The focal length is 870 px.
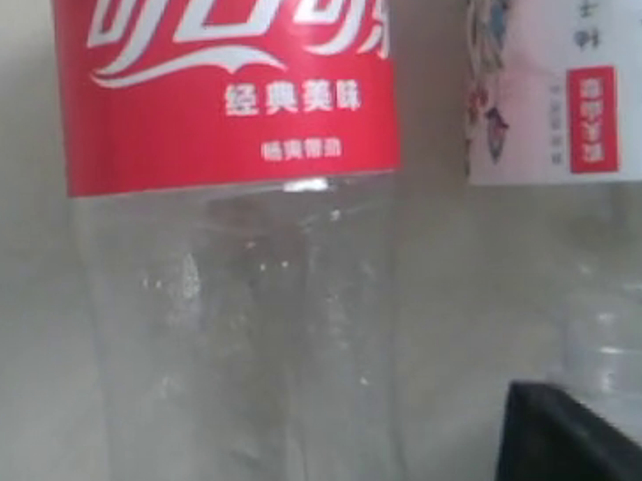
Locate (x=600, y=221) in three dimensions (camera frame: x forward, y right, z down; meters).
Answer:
(0.202, 0.062, -0.005)

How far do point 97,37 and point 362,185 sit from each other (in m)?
0.078

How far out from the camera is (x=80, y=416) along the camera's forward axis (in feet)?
0.636

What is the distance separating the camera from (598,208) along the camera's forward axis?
0.201m

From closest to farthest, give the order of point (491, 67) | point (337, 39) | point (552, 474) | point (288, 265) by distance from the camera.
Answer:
point (552, 474) → point (337, 39) → point (491, 67) → point (288, 265)

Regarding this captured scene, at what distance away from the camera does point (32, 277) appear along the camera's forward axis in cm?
19.2

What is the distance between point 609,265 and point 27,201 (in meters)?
0.131

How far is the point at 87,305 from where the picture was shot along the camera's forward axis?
0.632 ft

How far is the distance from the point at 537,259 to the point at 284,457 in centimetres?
7.2

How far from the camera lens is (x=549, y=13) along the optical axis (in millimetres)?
145

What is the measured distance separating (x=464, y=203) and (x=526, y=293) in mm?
24

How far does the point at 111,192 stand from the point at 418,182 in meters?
0.083

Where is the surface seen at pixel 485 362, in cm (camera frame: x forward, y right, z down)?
(20.1, 3.7, 2.7)

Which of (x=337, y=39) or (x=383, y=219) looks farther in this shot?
(x=383, y=219)

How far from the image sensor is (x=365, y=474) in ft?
0.655

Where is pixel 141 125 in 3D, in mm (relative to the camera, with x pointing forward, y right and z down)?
(134, -28, -18)

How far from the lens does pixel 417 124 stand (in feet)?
0.649

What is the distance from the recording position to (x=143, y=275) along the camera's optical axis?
0.630ft

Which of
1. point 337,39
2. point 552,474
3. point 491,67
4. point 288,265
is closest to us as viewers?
point 552,474

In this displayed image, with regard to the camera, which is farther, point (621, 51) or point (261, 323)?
point (261, 323)

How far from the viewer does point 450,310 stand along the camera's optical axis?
200mm

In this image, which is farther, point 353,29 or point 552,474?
point 353,29

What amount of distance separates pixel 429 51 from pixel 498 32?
4.1cm
